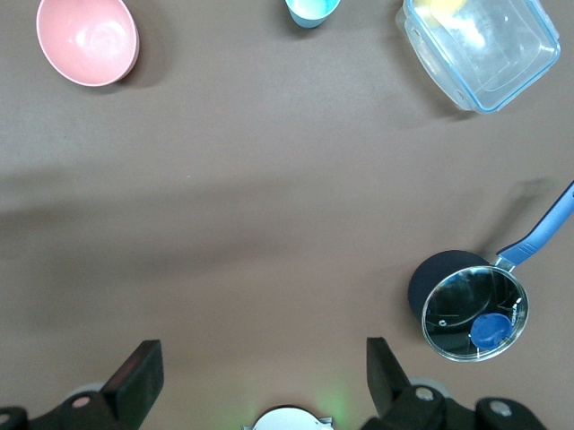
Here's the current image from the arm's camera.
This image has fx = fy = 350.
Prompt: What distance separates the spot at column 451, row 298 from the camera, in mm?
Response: 587 mm

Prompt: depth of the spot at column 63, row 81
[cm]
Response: 53.8 cm

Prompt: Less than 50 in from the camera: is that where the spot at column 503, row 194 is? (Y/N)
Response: Y

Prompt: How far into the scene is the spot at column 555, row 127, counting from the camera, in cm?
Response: 55.5 cm

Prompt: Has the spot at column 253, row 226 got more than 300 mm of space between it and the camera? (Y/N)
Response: Y

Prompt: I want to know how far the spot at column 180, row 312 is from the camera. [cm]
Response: 63.8 cm

